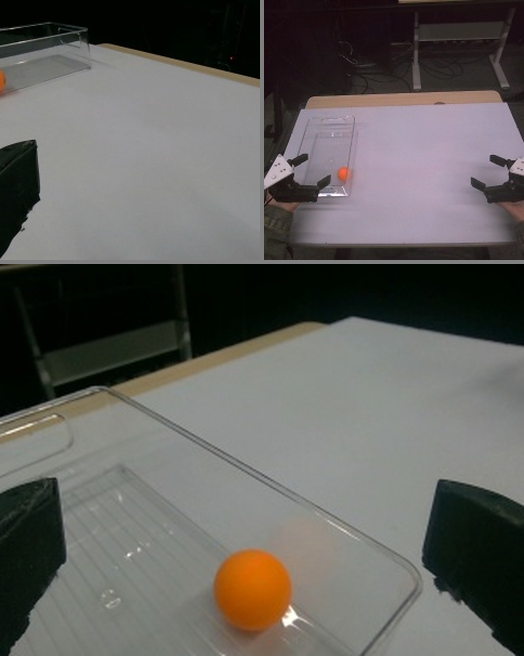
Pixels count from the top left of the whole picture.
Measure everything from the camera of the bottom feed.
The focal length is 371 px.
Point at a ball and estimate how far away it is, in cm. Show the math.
Pixel: (252, 590)
Edge pixels: (228, 556), (276, 620)
Size in the image = sqrt((276 - 228)**2 + (620 - 556)**2) = 80 px
Actual size ~ 3.9 cm
Depth = focal length * actual size / size in the image = 371 * 3.9 / 80 = 18.1 cm
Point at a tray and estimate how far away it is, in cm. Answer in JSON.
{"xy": [191, 437], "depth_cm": 22.4}
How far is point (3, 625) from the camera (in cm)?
6.5
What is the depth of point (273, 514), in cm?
19.5
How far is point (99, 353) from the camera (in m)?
1.725
